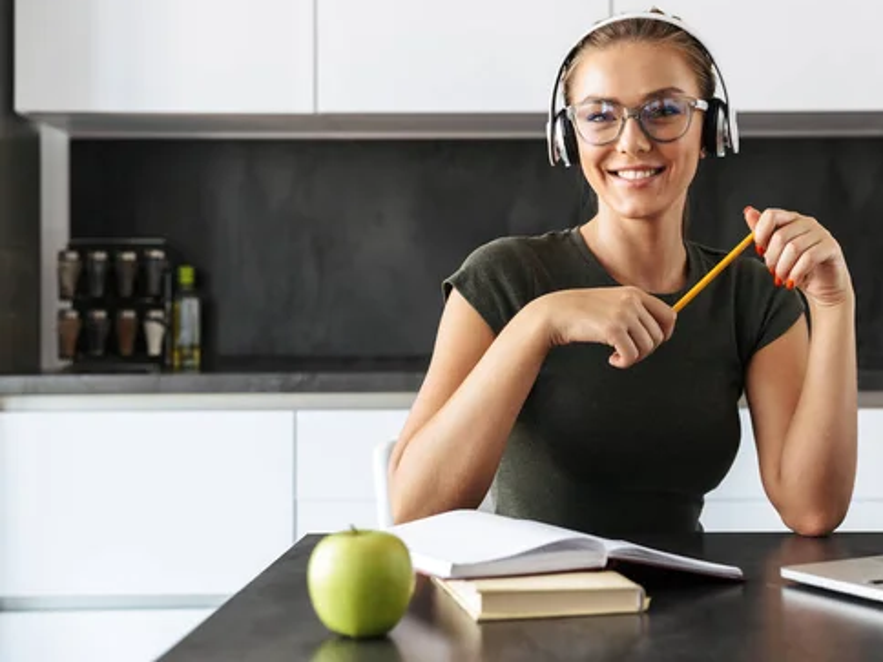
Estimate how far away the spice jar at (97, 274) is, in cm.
335.7
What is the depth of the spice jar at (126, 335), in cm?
335.7
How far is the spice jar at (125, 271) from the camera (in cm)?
336.7
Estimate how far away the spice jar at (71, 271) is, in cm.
334.8
